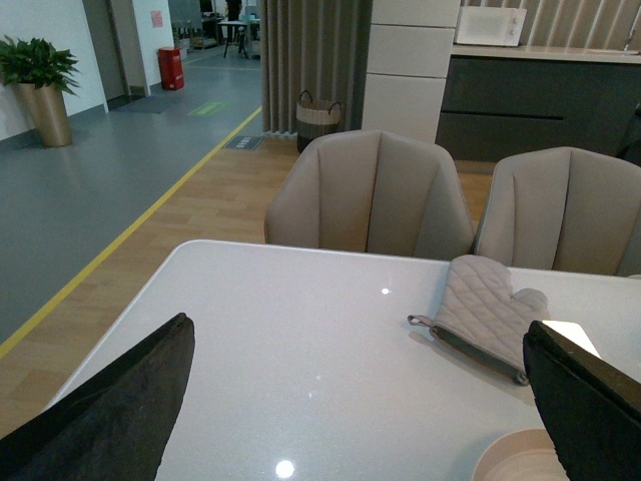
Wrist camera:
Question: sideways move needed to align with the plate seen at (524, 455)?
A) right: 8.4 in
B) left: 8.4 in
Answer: A

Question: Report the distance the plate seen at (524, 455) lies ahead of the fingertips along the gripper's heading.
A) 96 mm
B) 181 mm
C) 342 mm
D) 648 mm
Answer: B

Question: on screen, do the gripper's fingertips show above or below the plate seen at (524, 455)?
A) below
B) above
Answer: B

